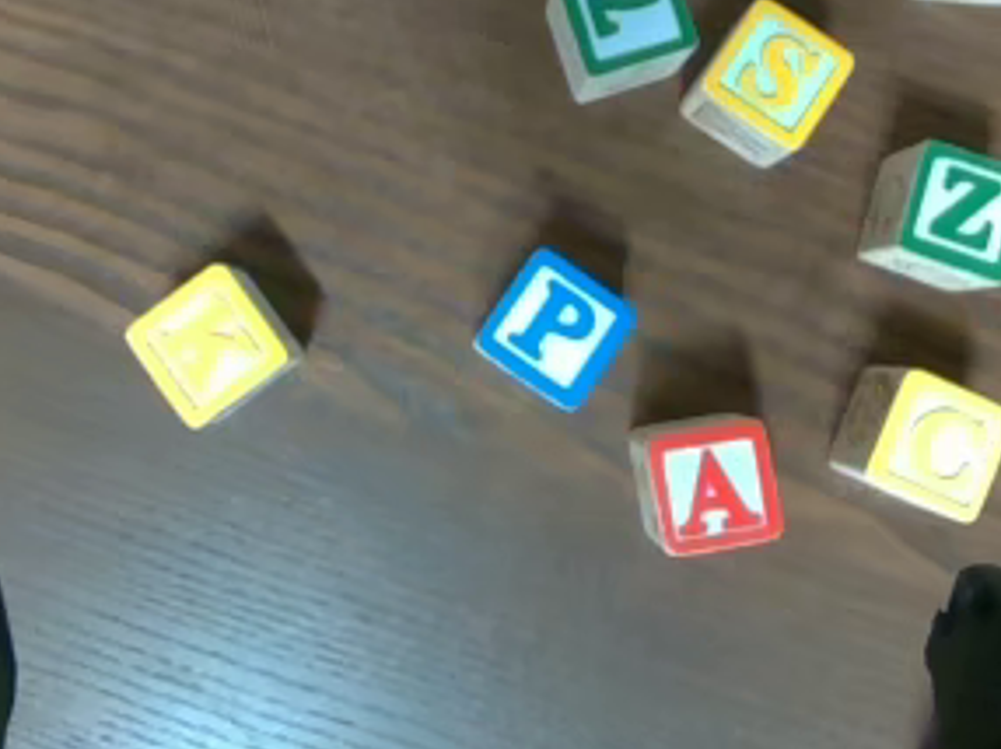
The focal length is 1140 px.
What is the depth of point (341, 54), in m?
0.317
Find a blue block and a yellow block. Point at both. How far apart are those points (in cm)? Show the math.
Blue block: at (561, 323), depth ~ 28.0 cm
Yellow block: at (211, 341), depth ~ 27.8 cm
Offset across the image ~ 8.6 cm
Depth offset = 28.0 - 27.8 = 0.2 cm
Distance = sqrt(offset across the image**2 + depth offset**2) = sqrt(8.6**2 + 0.2**2) = 8.6 cm
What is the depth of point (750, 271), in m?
0.312
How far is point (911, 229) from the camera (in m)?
0.284
